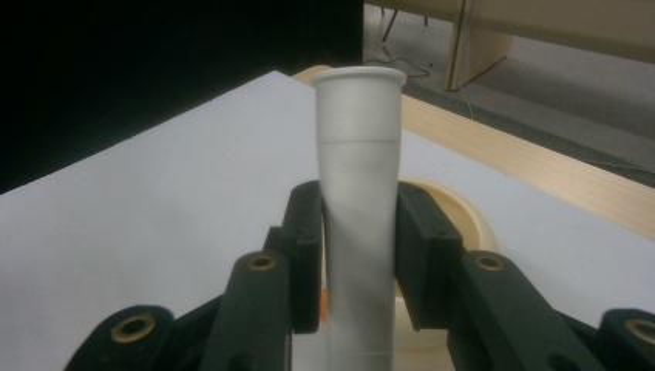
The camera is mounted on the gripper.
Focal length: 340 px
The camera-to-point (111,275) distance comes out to 30 centimetres.
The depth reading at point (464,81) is 176 centimetres.
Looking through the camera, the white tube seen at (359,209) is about 8 centimetres away.
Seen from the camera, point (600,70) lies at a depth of 180 centimetres.
